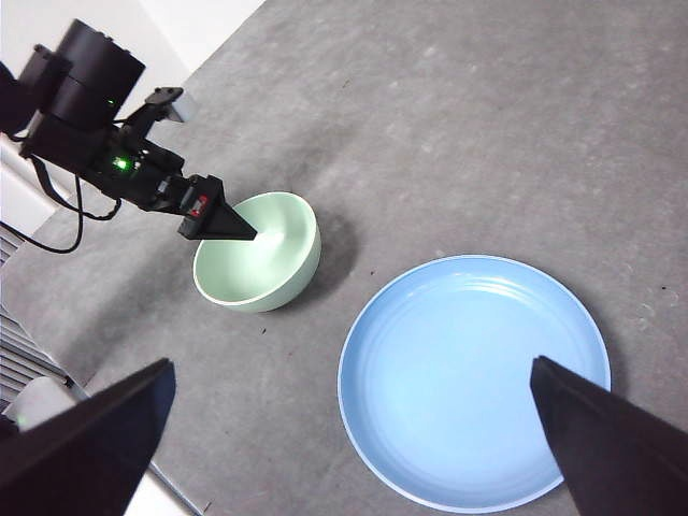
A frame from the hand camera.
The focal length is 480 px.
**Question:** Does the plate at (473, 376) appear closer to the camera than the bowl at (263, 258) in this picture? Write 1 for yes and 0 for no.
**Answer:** 1

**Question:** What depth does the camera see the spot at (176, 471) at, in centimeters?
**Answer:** 42.5 centimeters

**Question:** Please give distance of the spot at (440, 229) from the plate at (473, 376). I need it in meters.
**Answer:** 0.153 meters

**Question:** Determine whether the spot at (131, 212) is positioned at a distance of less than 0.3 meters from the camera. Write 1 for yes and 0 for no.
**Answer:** 0

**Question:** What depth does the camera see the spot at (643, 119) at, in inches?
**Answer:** 18.1 inches

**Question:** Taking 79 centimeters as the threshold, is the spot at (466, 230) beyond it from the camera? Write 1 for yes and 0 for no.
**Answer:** 0

